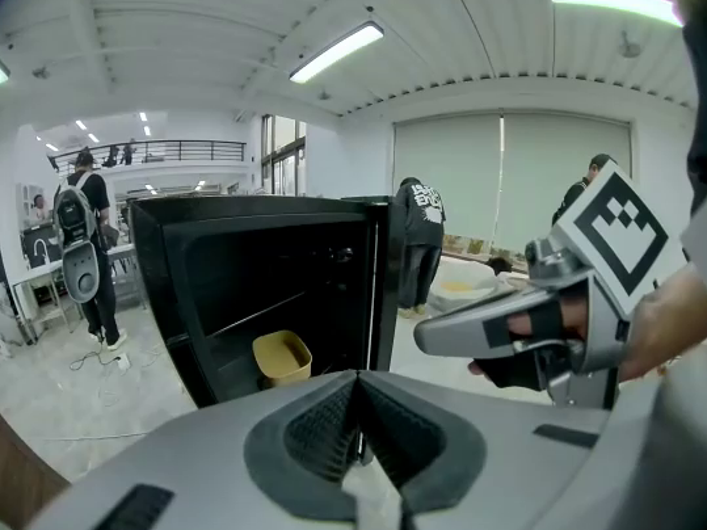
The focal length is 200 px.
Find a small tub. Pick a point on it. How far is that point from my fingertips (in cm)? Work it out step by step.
Where the fingertips would meet: pixel (362, 367), depth ≈ 11.0 cm
Small tub: pixel (282, 357), depth ≈ 46.9 cm
Forward = object depth − fingertip depth = 46.9 − 11.0 = 35.9 cm
Right of the fingertips ≈ -17.6 cm
Down from the fingertips ≈ 15.2 cm
Straight-line distance = √(forward² + right² + down²) = √(35.9² + (-17.6)² + 15.2²) = 42.8 cm
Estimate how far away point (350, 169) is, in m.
3.503
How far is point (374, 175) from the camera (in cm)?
323.2
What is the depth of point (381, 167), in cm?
311.6
